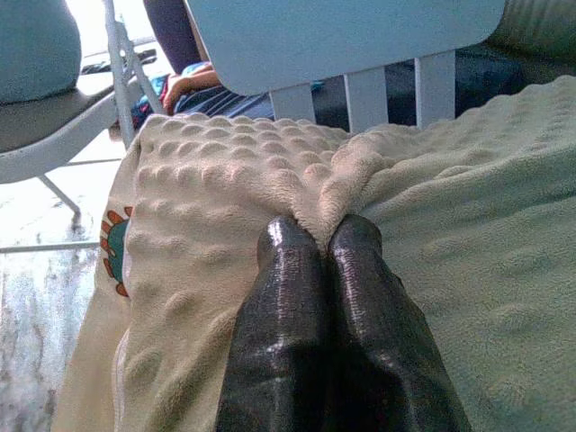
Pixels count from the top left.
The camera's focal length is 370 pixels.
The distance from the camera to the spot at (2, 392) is 67 centimeters.
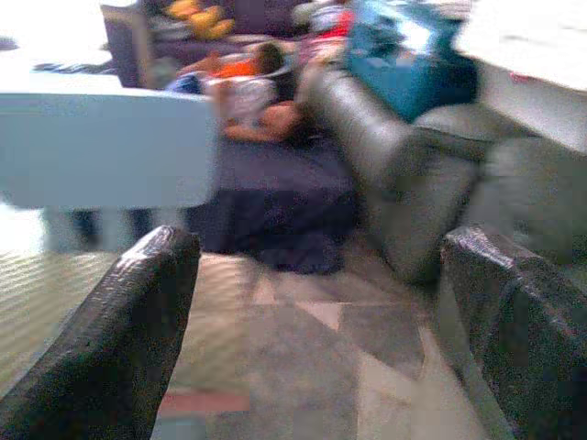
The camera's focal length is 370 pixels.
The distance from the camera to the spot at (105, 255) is 63 centimeters.
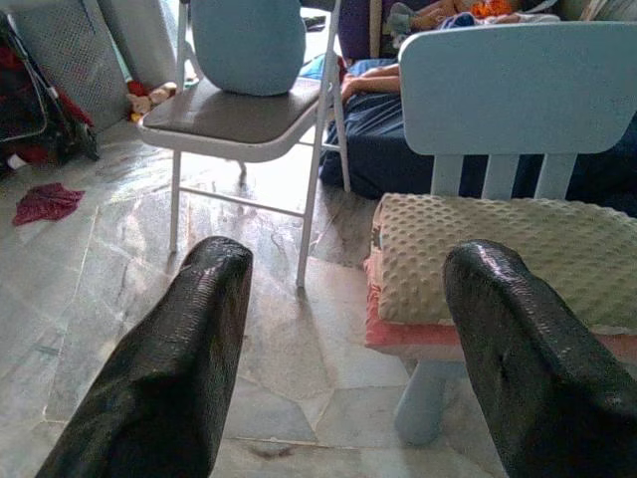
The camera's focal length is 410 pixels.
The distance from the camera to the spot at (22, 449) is 82 centimeters.
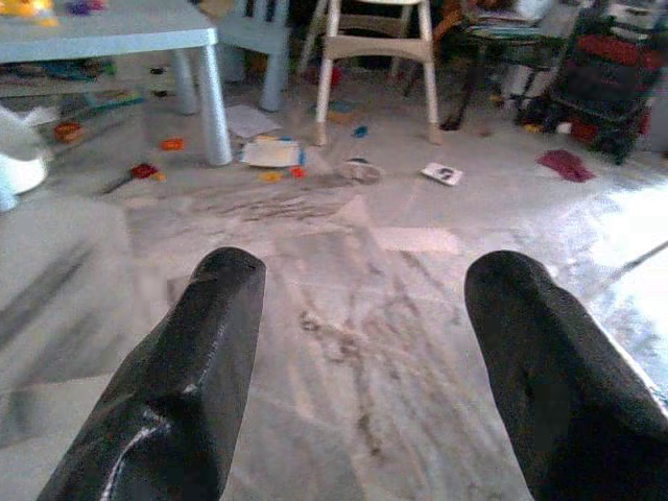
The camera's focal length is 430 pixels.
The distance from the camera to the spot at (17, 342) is 91 centimeters.
